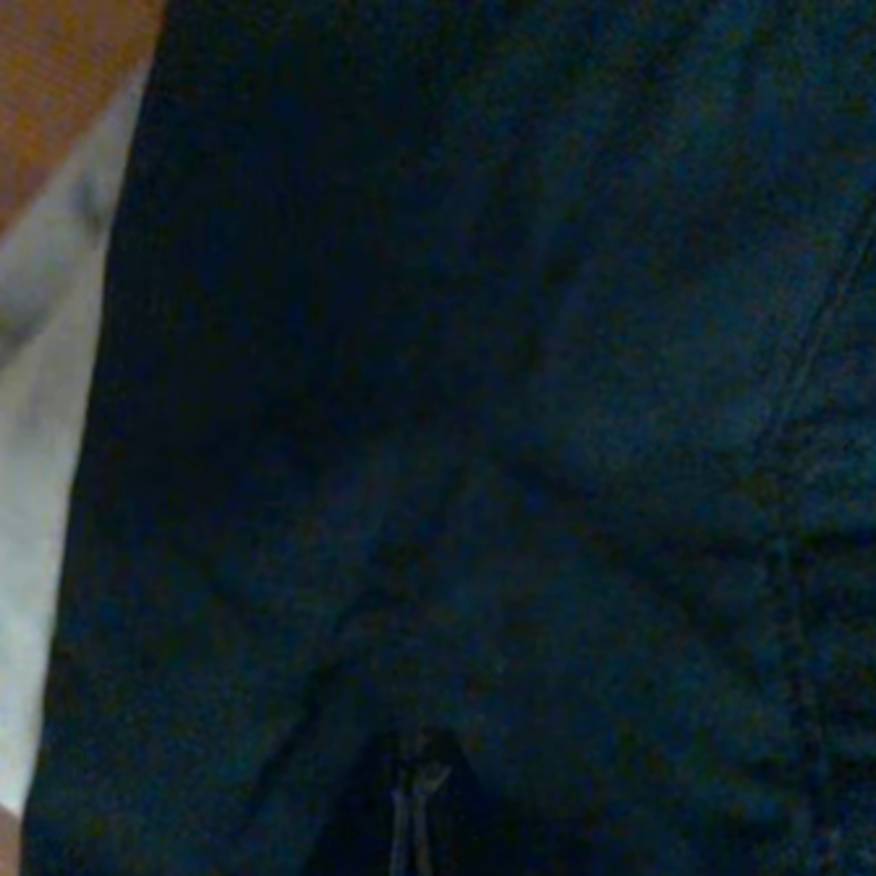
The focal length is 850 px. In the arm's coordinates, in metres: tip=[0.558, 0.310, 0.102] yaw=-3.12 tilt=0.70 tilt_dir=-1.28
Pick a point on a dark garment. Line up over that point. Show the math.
Dark garment: at (636, 461)
Where the gripper would land: (515, 716)
Offset right in the picture ≈ 0.028 m
Offset up in the picture ≈ 0.055 m
Picture right, in the arm's axes = (cos(yaw), sin(yaw)) = (cos(-3.12), sin(-3.12)) = (-1.000, -0.022)
Picture up, in the arm's axes = (-sin(yaw), cos(yaw)) = (0.022, -1.000)
Move = offset right × picture right + offset up × picture up = 0.028 × (-1.000, -0.022) + 0.055 × (0.022, -1.000) = (-0.027, -0.056) m
Target = tip + move = (0.558, 0.310) + (-0.027, -0.056) = (0.531, 0.254) m
Distance to move = √((-0.027)² + (-0.056)²) = 0.062 m
Lined up already (within 0.02 m)? 0.062 ≥ 0.02, so no
